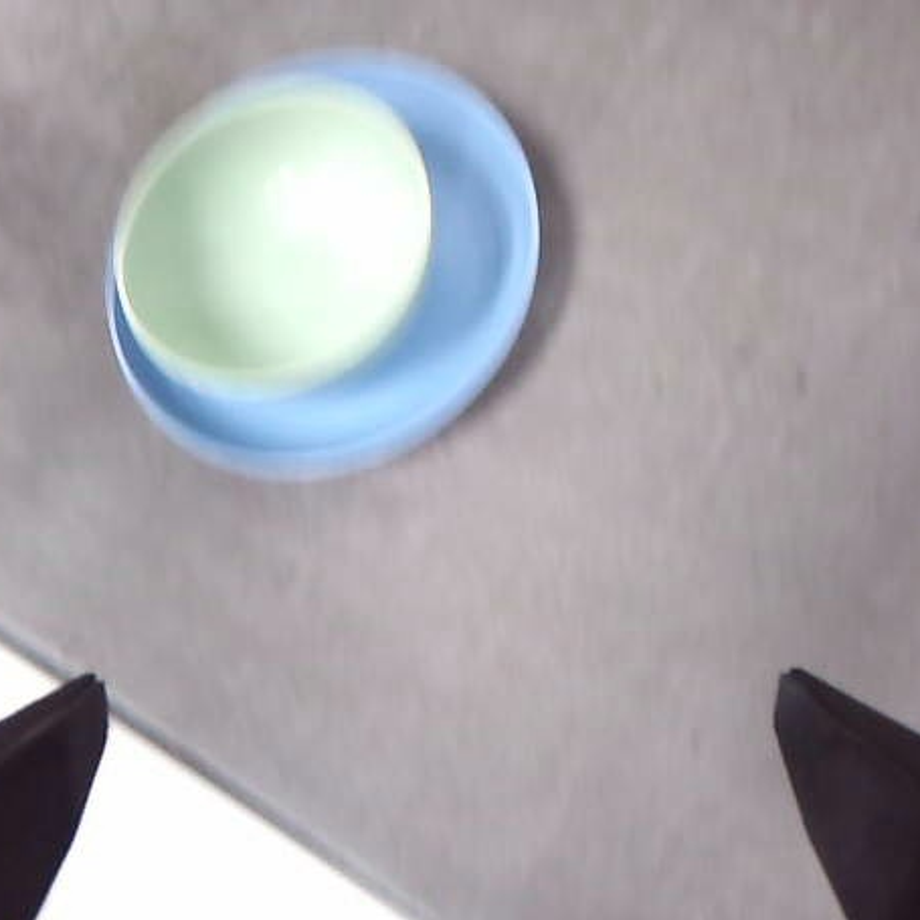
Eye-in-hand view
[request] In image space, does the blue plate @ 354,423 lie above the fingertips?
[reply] Yes.
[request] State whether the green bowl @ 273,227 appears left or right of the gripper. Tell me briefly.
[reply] My answer: left.
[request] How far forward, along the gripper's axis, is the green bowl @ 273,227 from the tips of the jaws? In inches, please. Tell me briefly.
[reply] 13.3 inches from the fingertips.
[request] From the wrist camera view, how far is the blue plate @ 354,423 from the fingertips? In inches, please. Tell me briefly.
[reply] 11.1 inches away.
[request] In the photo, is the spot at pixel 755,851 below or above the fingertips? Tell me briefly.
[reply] In the photo, the spot at pixel 755,851 is below the fingertips.
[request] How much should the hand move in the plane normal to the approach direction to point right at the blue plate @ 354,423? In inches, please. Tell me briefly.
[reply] The gripper should go 1.5 inches left and 1.9 inches down.
